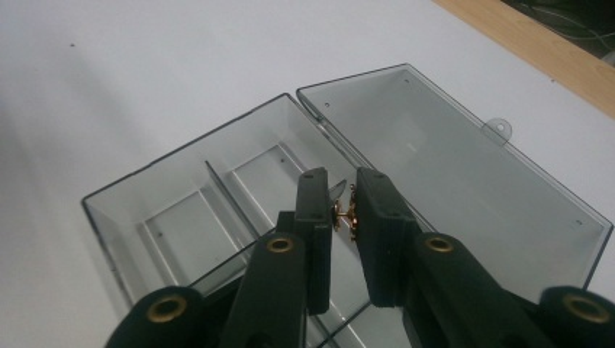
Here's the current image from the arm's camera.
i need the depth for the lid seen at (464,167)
Roughly 22.2 cm.
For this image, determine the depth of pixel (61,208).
The depth is 19.5 cm.
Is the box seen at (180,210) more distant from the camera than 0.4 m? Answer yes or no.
No
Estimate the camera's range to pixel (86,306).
Roughly 16.8 cm from the viewpoint.
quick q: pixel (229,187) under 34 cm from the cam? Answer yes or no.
Yes
